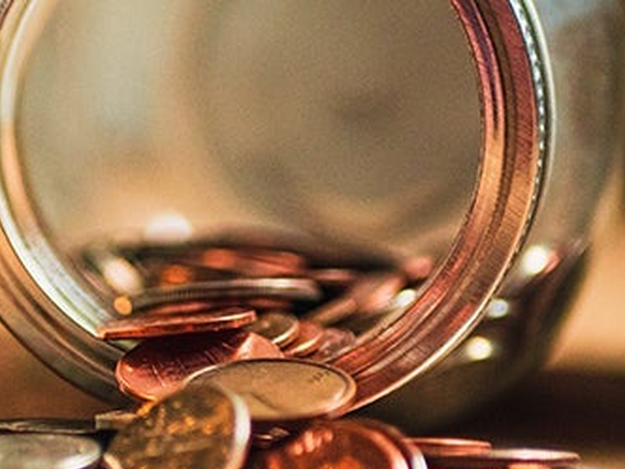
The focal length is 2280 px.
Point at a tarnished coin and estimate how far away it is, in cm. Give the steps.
Position in the image: (219, 292)
Endpoints: (112, 304), (317, 285)
Span in pixels = √((317 − 112)² + (304 − 285)²) = 206 px
Real span ≈ 2.6 cm
Depth = focal length × real span ÷ span in pixels = 2280 × 2.6 ÷ 206 = 28.8 cm
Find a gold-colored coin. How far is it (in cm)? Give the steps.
Position in the image: (283, 388)
Endpoints: (191, 377), (352, 396)
Span in pixels = √((352 − 191)² + (396 − 377)²) = 162 px
Real span ≈ 1.9 cm
Depth = focal length × real span ÷ span in pixels = 2280 × 1.9 ÷ 162 = 26.7 cm
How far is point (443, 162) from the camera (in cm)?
37.7
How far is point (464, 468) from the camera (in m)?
0.255
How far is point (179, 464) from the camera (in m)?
0.253
